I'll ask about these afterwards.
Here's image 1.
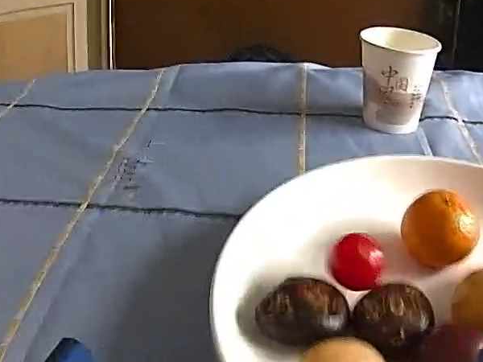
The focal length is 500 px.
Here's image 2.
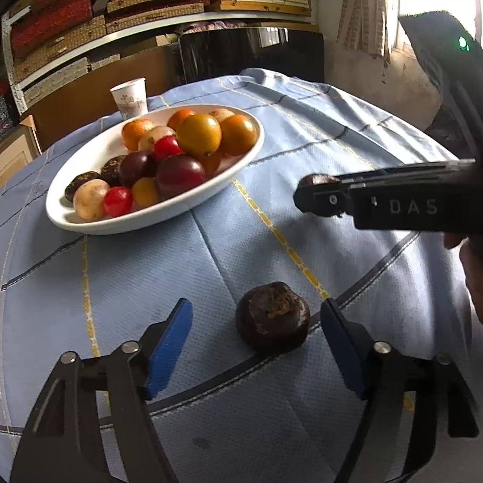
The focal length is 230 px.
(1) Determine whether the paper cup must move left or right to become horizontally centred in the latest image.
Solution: Right.
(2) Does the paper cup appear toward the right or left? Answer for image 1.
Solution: Right.
